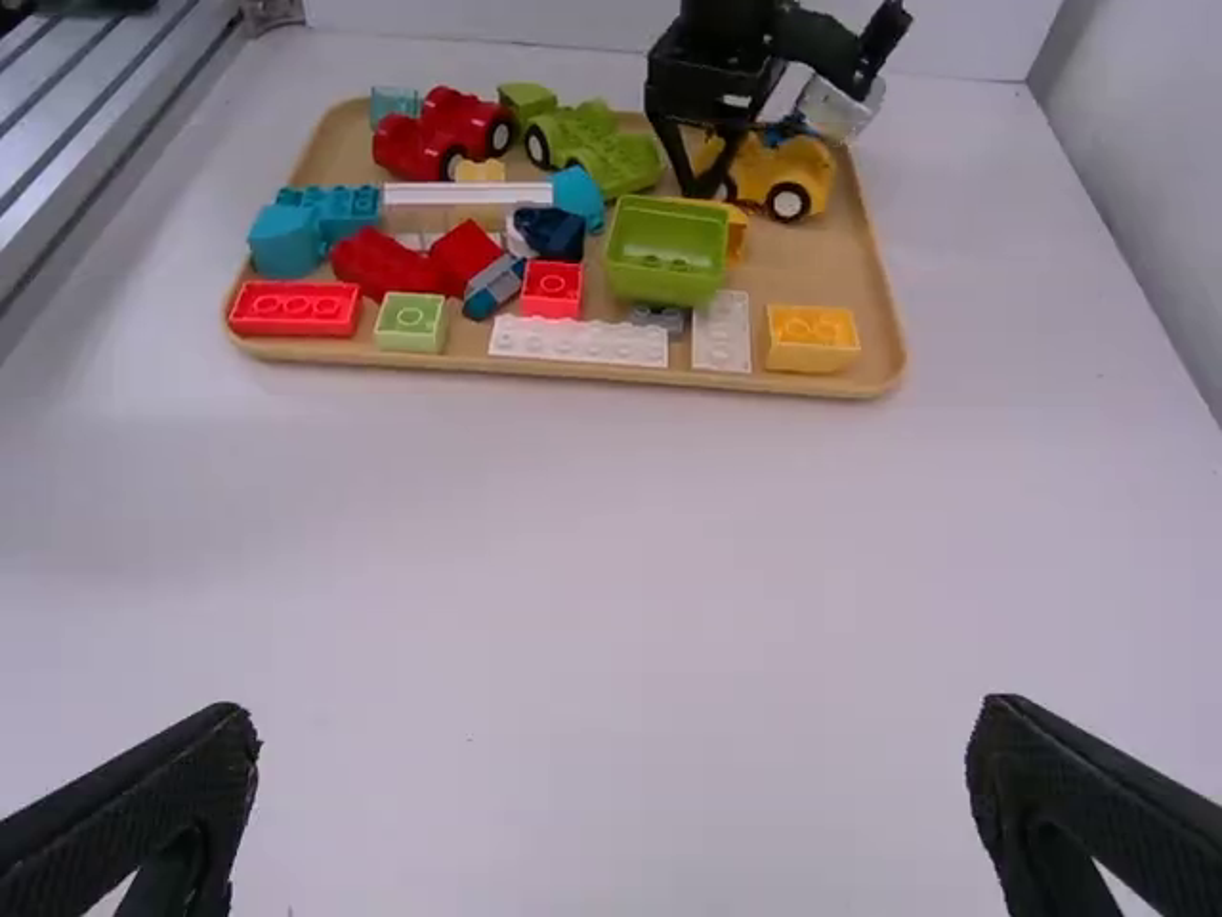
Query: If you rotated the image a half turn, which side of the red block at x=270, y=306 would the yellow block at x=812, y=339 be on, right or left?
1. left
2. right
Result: 1
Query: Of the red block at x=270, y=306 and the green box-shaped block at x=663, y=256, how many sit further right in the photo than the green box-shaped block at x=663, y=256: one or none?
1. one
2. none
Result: 2
